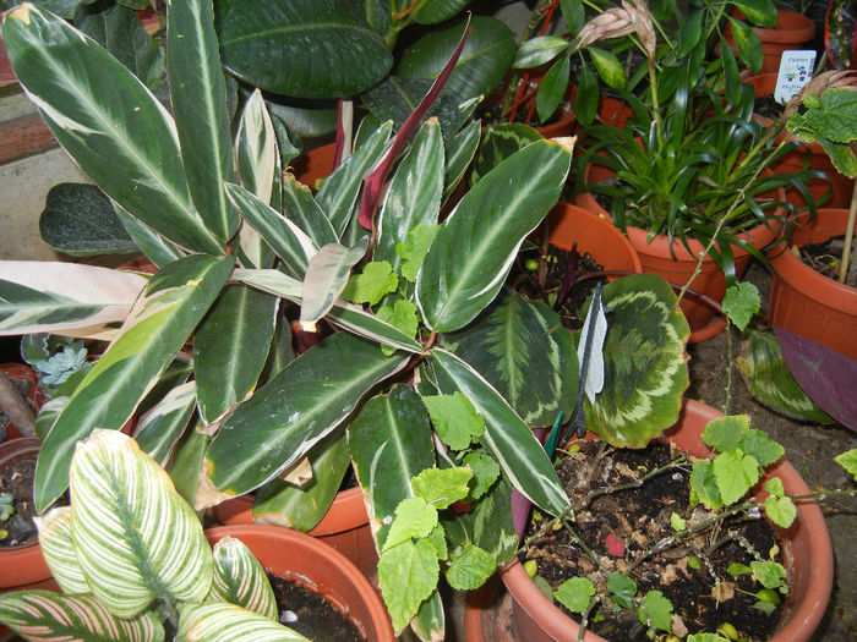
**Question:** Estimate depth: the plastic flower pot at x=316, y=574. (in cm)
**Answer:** 69.1 cm

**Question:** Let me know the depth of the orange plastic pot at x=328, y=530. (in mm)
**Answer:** 729 mm

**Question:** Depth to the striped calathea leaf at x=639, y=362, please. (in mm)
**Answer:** 686 mm

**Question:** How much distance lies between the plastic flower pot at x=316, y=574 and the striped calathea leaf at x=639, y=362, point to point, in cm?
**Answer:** 30.5 cm

